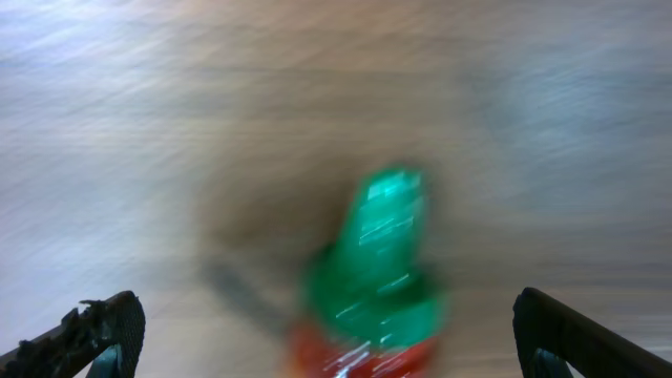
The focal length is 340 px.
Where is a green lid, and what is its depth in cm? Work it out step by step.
Position in the image: (374, 298)
Edges: (357, 194), (383, 347)
Span in pixels = sqrt((383 - 357)^2 + (347 - 194)^2) = 155 px
Real span ≈ 5.1 cm
Depth = focal length * real span / span in pixels = 340 * 5.1 / 155 = 11.2 cm
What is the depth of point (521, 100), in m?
0.105
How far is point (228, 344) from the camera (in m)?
0.134
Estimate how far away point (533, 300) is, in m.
0.084
